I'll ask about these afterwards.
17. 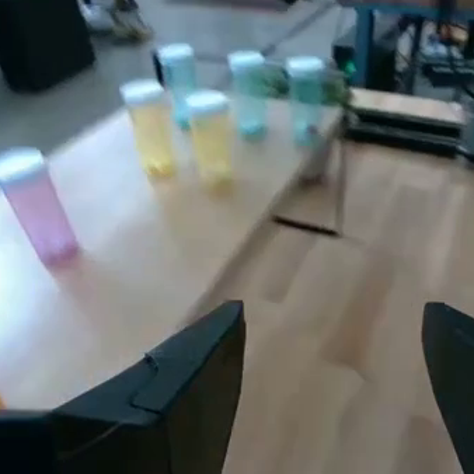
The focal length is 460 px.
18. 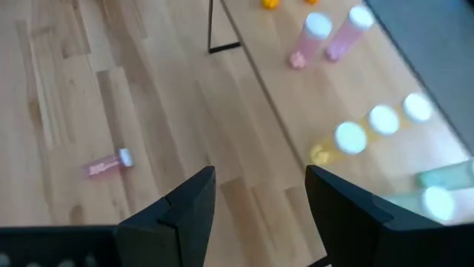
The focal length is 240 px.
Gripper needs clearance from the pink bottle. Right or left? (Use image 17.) right
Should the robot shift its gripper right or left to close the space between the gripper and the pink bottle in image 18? right
